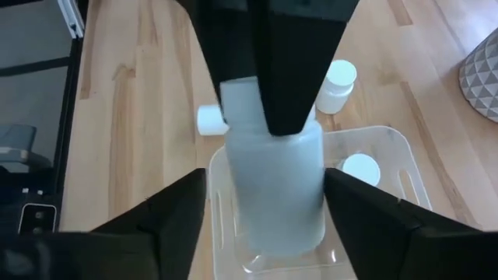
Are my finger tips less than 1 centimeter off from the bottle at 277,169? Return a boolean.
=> false
